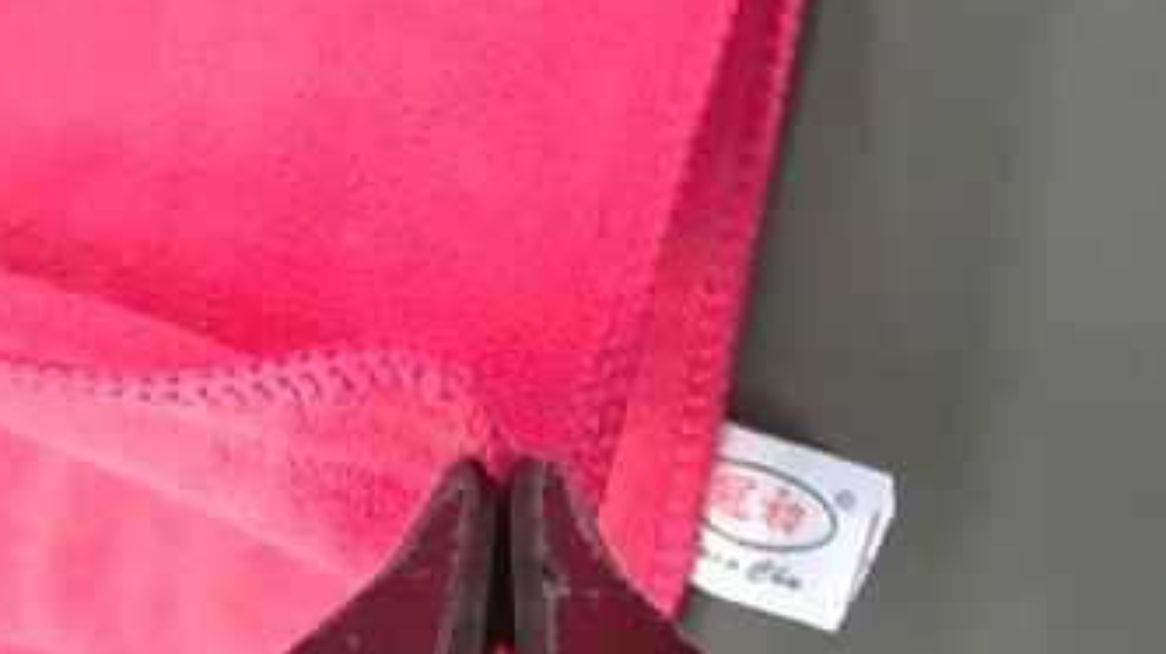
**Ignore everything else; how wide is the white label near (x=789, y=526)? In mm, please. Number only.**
25

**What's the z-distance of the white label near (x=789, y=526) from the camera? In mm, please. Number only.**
203

